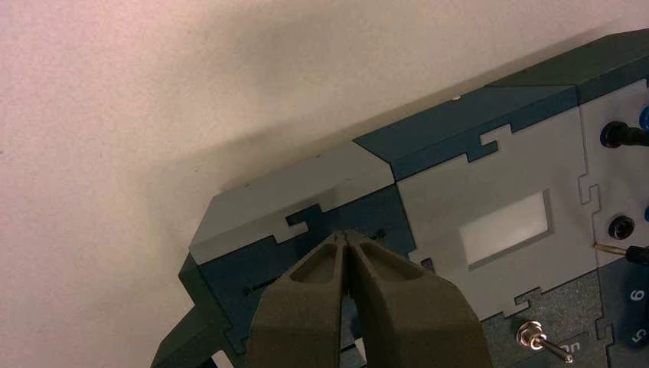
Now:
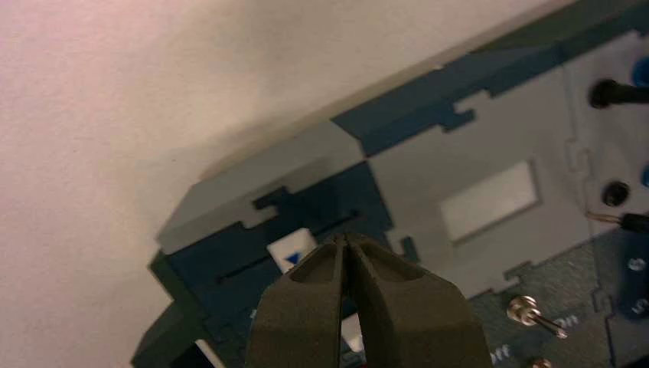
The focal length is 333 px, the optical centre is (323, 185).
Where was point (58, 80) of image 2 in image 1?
[91, 87]
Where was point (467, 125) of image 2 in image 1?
[492, 156]
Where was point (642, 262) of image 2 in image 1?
[642, 293]
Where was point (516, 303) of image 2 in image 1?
[525, 328]
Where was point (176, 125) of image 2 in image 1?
[202, 136]
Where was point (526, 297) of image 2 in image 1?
[535, 323]
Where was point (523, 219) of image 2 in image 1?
[536, 247]
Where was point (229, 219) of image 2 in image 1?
[262, 233]
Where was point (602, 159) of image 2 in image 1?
[611, 195]
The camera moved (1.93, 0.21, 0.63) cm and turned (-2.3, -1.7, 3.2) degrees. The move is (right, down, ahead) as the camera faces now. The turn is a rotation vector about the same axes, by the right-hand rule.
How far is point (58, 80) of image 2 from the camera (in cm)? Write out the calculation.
Same point in image 1: (91, 87)
Lens distortion: small
Without the rotation = (91, 87) rotated by (2.3, 1.7, -3.2) degrees = (97, 87)
Parallax in x = 97 - 58 = 39 px
Pixels from centre = 97 - 323 = -226 px
Depth = (focal length × move right - pixels from centre × move ahead) / parallax = (333 × 1.93 - (-226) × 0.63) / 39 = (642.69 - (-142.38)) / 39 = 785.07 / 39 = 20.1 cm
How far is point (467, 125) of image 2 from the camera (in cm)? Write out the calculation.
Same point in image 1: (492, 156)
Lens distortion: small
Without the rotation = (492, 156) rotated by (2.3, 1.7, -3.2) degrees = (503, 132)
Parallax in x = 503 - 467 = 36 px
Pixels from centre = 503 - 323 = 180 px
Depth = (focal length × move right - pixels from centre × move ahead) / parallax = (333 × 1.93 - 180 × 0.63) / 36 = (642.69 - 113.4) / 36 = 529.29 / 36 = 14.7 cm
